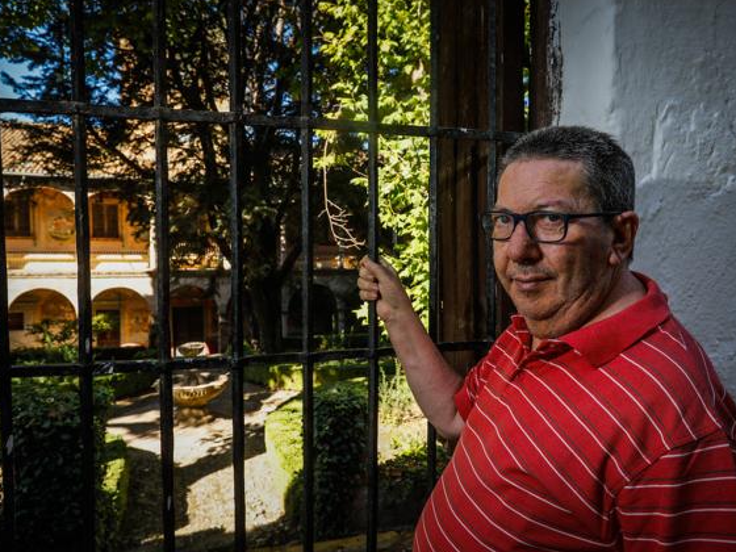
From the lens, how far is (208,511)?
258 inches

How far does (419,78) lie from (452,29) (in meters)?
4.93

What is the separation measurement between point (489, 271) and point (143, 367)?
1.18 metres

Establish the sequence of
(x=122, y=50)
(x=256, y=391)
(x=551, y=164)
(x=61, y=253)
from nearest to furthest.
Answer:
(x=551, y=164)
(x=122, y=50)
(x=256, y=391)
(x=61, y=253)

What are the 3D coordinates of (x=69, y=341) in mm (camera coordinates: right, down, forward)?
(-10014, 2180, 15606)

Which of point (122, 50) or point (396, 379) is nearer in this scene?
point (396, 379)

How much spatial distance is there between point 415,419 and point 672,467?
8.19m

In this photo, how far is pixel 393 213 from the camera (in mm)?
6954

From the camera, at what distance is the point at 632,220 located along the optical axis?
1125 millimetres

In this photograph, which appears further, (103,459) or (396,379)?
(396,379)

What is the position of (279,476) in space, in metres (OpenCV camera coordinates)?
(-1.33, 2.99, 7.01)

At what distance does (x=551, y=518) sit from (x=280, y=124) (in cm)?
125

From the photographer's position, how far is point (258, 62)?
493 inches

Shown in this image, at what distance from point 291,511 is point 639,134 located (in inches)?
236

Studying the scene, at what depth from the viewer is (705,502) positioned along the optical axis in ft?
2.81

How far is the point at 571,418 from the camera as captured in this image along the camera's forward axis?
103 centimetres

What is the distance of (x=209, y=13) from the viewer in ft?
37.6

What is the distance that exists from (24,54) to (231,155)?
11.5 meters

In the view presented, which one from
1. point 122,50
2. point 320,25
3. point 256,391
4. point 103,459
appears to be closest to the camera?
point 103,459

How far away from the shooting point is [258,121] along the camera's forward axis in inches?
54.5

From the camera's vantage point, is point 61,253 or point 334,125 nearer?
point 334,125

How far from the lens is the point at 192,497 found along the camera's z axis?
6965mm

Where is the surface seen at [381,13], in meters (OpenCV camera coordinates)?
(0.18, -3.48, 6.38)
